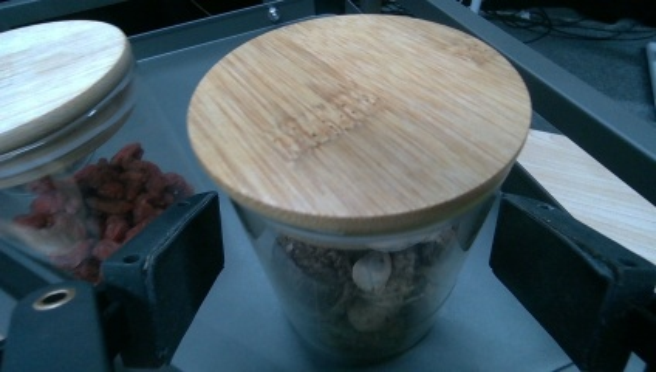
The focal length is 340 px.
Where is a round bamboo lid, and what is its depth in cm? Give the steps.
Location: (358, 118)
Edge pixels: (189, 124), (528, 124)
Apparent size = 528 - 189 = 339 px
Physical size ≈ 6.1 cm
Depth = focal length * physical size / apparent size = 340 * 6.1 / 339 = 6.1 cm
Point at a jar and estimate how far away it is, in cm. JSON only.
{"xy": [92, 182], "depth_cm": 9.4}
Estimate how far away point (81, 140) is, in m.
0.085
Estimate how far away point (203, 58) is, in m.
0.262
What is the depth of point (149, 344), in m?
0.065
